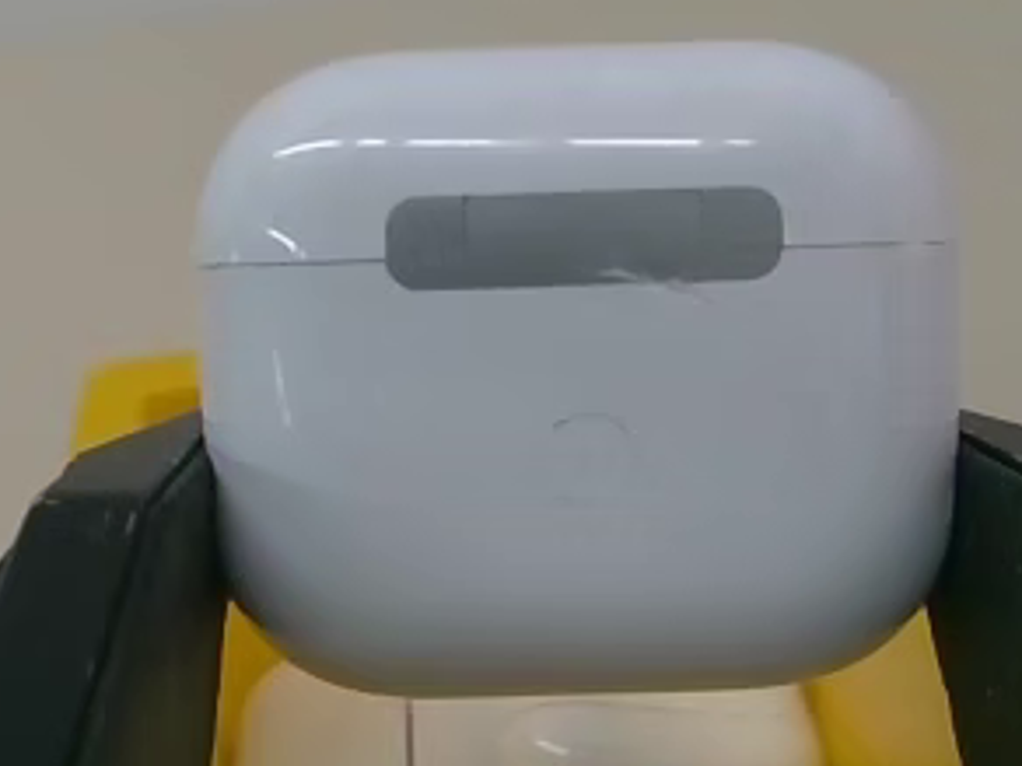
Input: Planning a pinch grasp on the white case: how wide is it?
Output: Roughly 4.8 cm.
